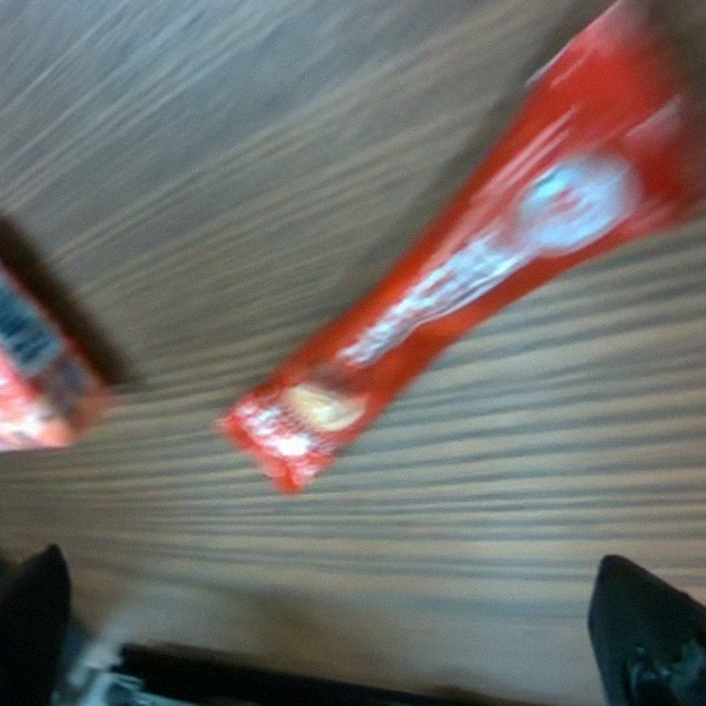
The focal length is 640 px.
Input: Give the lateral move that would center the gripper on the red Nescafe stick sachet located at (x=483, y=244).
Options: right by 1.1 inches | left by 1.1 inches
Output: right by 1.1 inches
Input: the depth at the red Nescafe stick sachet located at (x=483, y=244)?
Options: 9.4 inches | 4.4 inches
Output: 4.4 inches
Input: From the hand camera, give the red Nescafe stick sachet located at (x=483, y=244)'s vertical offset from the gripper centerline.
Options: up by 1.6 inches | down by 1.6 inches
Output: up by 1.6 inches
